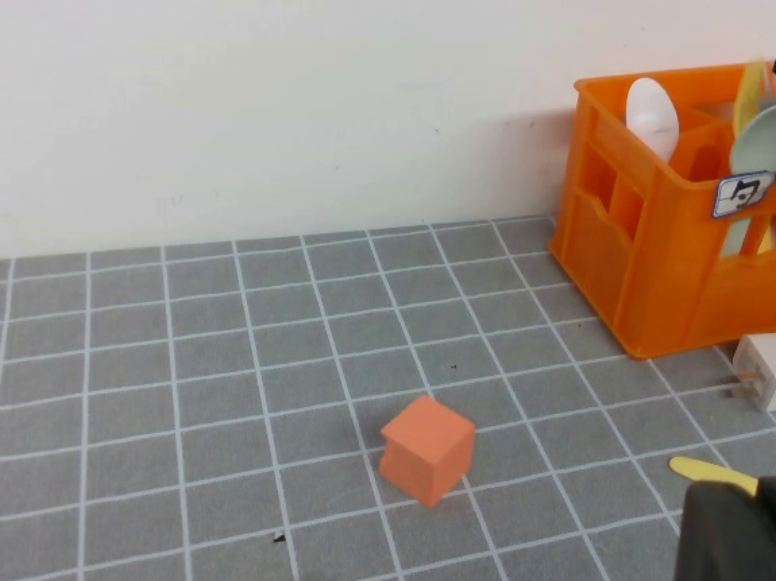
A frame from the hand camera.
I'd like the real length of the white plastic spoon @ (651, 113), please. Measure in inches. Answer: Lengthwise, the white plastic spoon @ (651, 113) comes in at around 1.7 in.
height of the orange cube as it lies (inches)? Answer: As it sits, the orange cube is 1.5 in tall.
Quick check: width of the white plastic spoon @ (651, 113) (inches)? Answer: The real width of the white plastic spoon @ (651, 113) is roughly 1.2 in.
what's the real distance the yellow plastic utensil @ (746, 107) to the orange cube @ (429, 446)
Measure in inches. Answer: In the real scene, the yellow plastic utensil @ (746, 107) and the orange cube @ (429, 446) are separated by 12.0 in, point to point.
